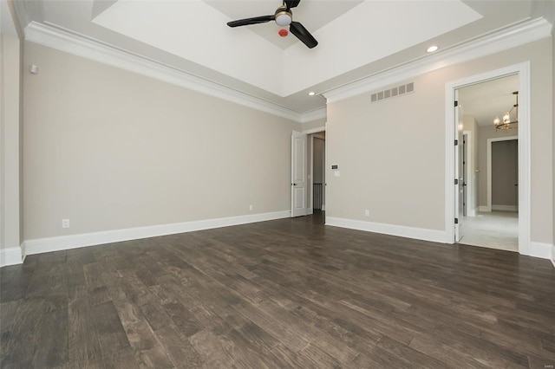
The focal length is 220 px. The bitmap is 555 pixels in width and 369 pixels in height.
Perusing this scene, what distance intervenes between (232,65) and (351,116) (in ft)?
8.80

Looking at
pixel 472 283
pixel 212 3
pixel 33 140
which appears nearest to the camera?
pixel 472 283

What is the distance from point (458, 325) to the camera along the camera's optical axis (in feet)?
4.89

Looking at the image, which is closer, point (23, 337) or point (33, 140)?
point (23, 337)

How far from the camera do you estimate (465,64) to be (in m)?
3.45

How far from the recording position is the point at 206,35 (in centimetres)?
392

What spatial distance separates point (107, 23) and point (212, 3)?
67.3 inches

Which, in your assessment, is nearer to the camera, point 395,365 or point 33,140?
point 395,365

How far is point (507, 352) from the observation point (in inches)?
48.9

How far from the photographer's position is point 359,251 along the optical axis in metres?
3.14

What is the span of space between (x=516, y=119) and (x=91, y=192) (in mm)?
11145

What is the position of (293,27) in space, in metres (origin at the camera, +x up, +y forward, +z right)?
(2.37, 3.33, 0.24)

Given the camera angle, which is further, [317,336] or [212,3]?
[212,3]

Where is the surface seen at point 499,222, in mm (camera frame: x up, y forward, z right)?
(-938, 5488, 5509)

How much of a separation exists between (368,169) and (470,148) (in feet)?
14.8

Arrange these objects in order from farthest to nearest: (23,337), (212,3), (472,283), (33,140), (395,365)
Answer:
(212,3) > (33,140) > (472,283) > (23,337) > (395,365)

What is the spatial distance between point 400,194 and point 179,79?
4.75 meters

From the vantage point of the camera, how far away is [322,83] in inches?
182

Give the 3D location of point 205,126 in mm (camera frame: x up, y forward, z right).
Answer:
(1227, 4695, -1522)

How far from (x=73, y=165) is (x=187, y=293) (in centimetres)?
285

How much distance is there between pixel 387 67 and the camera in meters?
3.99

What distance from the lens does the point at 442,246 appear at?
338 cm

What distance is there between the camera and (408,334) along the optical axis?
4.57ft
